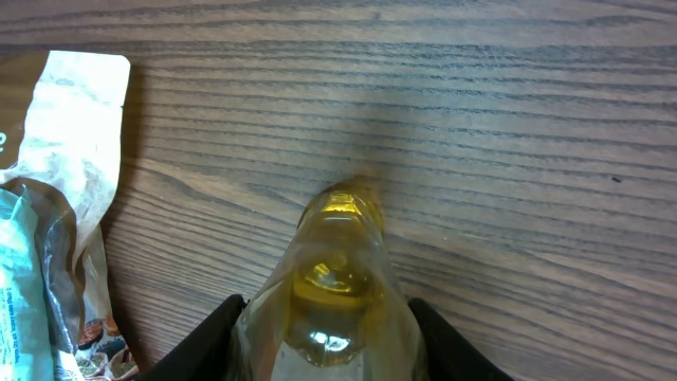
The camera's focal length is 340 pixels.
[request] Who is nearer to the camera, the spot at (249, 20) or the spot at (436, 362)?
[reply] spot at (436, 362)
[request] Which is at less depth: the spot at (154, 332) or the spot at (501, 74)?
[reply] spot at (501, 74)
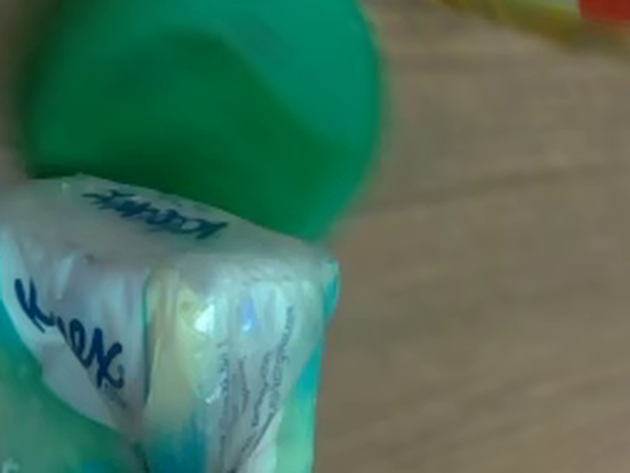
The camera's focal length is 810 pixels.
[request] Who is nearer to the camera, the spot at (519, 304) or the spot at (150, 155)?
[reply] spot at (150, 155)
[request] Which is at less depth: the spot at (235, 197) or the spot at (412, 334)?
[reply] spot at (235, 197)
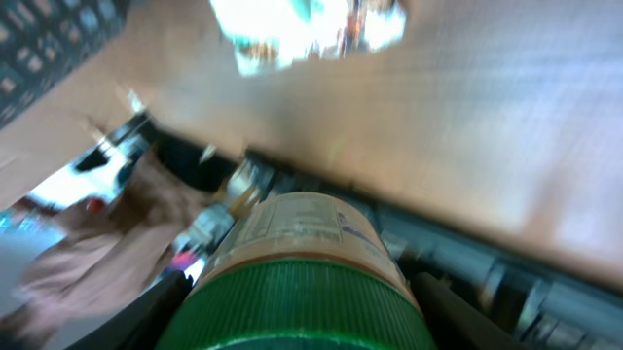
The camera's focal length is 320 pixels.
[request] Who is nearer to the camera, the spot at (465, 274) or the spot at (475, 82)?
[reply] spot at (475, 82)
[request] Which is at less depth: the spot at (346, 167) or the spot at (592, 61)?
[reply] spot at (592, 61)
